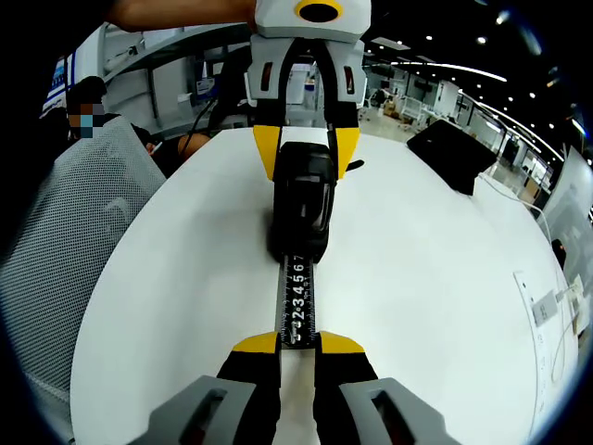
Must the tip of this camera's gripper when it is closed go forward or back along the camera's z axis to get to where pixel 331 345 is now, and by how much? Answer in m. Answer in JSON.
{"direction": "back", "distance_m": 0.041}

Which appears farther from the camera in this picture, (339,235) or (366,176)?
(366,176)

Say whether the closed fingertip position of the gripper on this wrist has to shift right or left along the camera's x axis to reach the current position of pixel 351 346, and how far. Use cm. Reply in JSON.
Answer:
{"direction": "right", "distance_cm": 2.2}

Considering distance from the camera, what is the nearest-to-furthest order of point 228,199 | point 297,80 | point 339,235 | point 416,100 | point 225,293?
point 225,293, point 339,235, point 228,199, point 297,80, point 416,100

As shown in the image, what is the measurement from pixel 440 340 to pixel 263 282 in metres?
0.169

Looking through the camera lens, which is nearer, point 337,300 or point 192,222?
point 337,300

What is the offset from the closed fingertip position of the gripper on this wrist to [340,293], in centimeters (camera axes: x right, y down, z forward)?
(3.1, -1.4, 3.1)

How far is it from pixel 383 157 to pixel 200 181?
1.159ft

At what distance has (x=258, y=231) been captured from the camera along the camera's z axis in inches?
7.86

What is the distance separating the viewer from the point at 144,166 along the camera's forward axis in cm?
23.8

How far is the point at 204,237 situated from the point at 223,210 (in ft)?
0.147

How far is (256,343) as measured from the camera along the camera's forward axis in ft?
0.282

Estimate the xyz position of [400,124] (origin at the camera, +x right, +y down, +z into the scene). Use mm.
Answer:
(2369, -2611, 3573)

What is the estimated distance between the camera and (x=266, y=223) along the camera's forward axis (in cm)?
20.8

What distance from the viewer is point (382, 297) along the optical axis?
15.4 cm

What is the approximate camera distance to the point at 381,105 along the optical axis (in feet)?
12.748

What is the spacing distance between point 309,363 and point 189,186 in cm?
27.7

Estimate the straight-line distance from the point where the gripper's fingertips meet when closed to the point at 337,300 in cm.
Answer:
3.9

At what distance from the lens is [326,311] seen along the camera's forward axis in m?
0.145

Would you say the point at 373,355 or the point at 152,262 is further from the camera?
the point at 152,262

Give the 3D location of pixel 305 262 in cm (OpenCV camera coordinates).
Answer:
(0.5, 2.1, 15.8)

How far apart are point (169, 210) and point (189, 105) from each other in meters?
1.126

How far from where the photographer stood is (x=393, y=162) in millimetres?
351

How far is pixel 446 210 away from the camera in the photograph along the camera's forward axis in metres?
0.254

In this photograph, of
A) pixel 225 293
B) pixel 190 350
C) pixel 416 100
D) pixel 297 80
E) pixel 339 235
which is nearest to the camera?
pixel 190 350

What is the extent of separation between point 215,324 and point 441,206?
34.8cm

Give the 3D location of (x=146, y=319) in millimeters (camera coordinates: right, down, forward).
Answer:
(-133, 72, 122)
